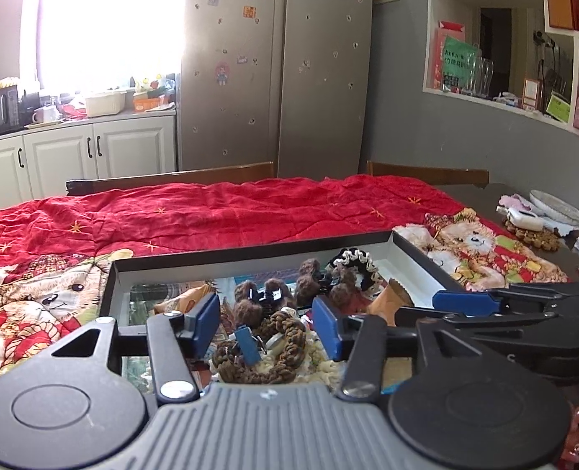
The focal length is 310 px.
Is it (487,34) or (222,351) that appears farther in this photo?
(487,34)

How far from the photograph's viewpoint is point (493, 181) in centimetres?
95.0

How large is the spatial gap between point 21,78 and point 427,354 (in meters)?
2.341

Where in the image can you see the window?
(106, 31)

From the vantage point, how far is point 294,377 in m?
0.193

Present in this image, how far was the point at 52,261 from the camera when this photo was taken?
30.6 centimetres

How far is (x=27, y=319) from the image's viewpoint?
21.8 centimetres

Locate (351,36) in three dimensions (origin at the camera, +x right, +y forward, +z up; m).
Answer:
(0.319, 1.282, 0.965)

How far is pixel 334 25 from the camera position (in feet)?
4.030

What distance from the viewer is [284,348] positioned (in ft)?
0.675

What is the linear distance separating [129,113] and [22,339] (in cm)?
160.4

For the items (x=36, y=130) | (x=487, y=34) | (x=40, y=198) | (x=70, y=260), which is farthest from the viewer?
(x=487, y=34)

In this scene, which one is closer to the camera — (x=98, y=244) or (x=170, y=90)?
(x=98, y=244)

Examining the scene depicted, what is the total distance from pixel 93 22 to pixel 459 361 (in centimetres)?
235.1

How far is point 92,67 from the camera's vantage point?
1.527 metres

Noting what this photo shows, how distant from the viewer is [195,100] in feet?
3.888

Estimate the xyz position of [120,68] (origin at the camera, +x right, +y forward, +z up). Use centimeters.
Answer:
(-109.1, 160.4, 108.7)

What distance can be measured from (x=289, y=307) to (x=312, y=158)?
1328 millimetres
